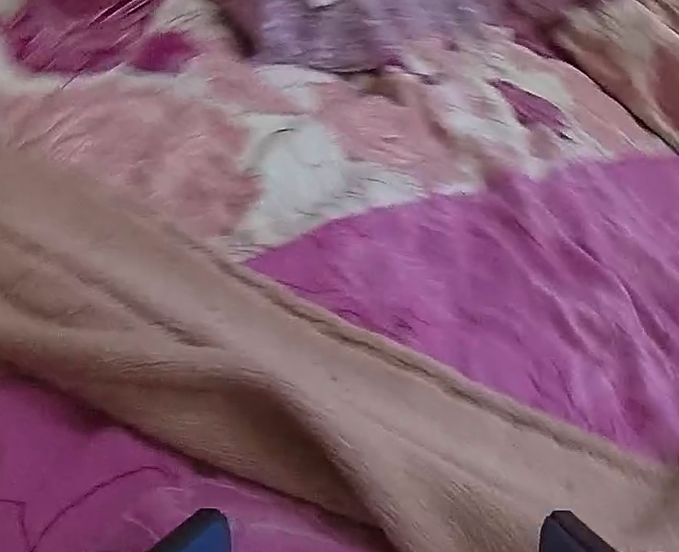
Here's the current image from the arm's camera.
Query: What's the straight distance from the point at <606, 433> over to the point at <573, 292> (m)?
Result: approx. 0.094 metres
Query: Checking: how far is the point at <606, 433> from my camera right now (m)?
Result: approx. 0.278 metres
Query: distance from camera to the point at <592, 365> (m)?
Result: approx. 0.315 metres
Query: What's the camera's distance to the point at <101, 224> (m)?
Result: approx. 0.242 metres
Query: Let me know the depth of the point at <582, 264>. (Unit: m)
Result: approx. 0.371 metres
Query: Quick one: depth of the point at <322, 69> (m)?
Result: approx. 0.427 metres
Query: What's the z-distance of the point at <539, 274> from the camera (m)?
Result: approx. 0.350 metres
